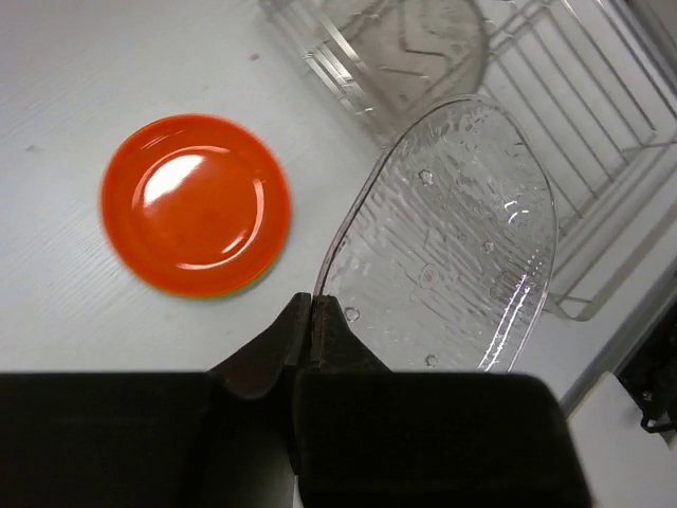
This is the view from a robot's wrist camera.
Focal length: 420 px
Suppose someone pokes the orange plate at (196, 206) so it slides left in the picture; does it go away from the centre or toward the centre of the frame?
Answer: Away from the centre.
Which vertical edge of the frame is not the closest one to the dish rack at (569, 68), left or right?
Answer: Left.
